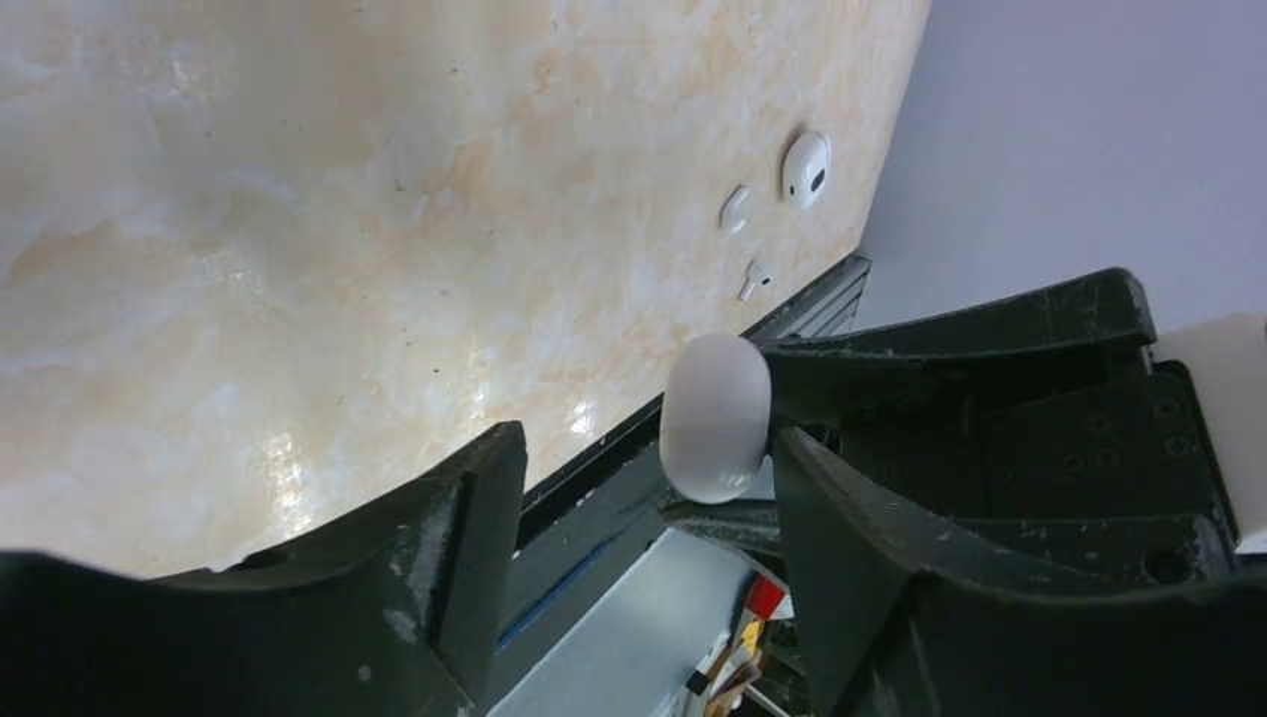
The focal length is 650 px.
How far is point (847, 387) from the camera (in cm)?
19.9
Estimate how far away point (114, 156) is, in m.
0.141
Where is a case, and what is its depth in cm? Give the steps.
Position in the image: (717, 416)
Endpoints: (703, 503), (727, 336)
Span in the image = √((727 - 703)² + (503 - 336)²) = 169 px
Physical span ≈ 3.8 cm
Depth = focal length × physical span / span in the image = 650 × 3.8 / 169 = 14.6 cm
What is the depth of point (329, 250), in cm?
19.3
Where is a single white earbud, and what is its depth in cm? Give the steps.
Position in the image: (807, 169)
Endpoints: (793, 205), (818, 131)
Span in the image = √((818 - 793)² + (205 - 131)²) = 78 px
Physical span ≈ 5.2 cm
Depth = focal length × physical span / span in the image = 650 × 5.2 / 78 = 43.3 cm
